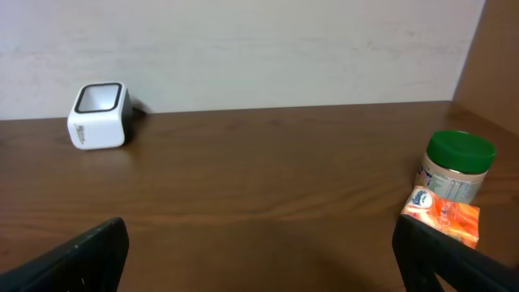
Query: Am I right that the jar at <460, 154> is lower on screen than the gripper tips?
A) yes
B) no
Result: B
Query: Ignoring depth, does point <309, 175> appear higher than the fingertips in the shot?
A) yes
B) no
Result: A
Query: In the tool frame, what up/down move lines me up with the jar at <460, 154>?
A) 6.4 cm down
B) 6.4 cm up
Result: A
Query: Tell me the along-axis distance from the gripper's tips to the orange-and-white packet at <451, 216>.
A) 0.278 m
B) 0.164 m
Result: B
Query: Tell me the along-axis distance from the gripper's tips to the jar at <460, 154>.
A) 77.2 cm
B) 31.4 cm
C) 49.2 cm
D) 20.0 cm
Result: D
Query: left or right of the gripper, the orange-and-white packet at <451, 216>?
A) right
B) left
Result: A
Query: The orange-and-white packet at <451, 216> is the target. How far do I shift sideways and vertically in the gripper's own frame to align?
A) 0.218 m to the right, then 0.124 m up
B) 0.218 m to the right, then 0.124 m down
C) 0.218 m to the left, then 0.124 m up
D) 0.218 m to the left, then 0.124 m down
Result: B
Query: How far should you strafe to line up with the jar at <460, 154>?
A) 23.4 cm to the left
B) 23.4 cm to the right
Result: B
